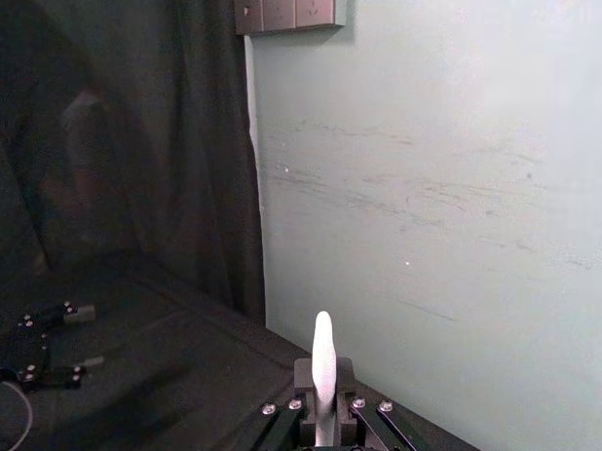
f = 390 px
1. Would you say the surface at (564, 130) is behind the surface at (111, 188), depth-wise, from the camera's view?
No.
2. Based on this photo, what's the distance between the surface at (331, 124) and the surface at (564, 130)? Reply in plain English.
The Euclidean distance from the surface at (331, 124) to the surface at (564, 130) measures 40.9 cm.
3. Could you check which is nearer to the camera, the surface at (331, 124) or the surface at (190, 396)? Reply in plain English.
Looking at the surface at (331, 124) and the surface at (190, 396), what sits nearer the lens is the surface at (190, 396).
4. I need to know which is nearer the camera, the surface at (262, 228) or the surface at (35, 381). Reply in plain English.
Of the surface at (262, 228) and the surface at (35, 381), the shallower in depth is the surface at (35, 381).
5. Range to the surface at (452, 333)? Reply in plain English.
The depth of the surface at (452, 333) is 76.1 cm.
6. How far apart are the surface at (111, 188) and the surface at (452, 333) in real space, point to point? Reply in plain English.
The segment joining the surface at (111, 188) and the surface at (452, 333) has a length of 80.3 cm.
